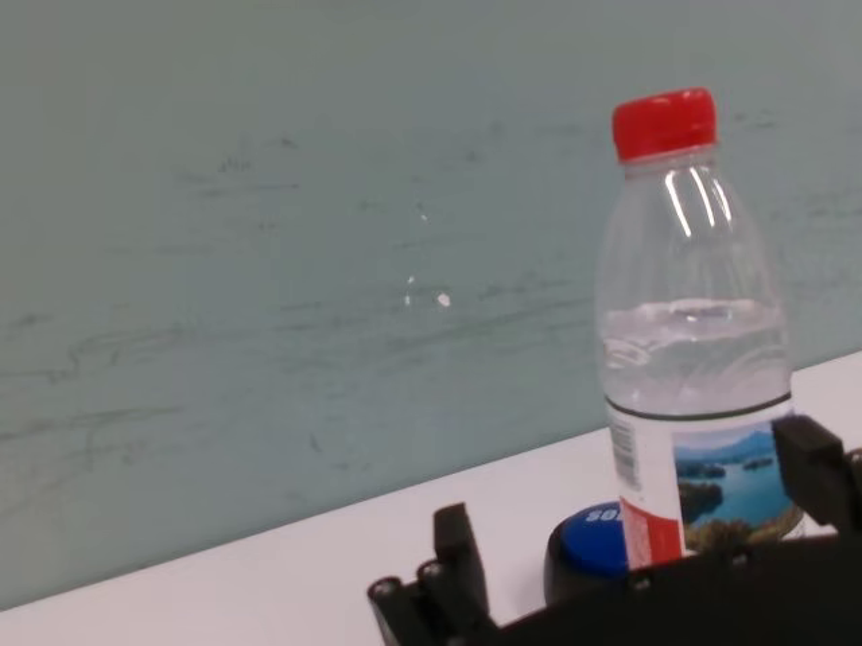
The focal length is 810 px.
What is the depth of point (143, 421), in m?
0.482
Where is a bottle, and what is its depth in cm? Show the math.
Location: (690, 315)
Opposite edges: (599, 337), (781, 310)
Size in the image = √((781 − 599)² + (337 − 310)²) = 184 px
Physical size ≈ 5.9 cm
Depth = focal length × physical size ÷ size in the image = 810 × 5.9 ÷ 184 = 26.0 cm
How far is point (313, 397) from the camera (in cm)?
52.0
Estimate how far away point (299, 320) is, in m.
0.509
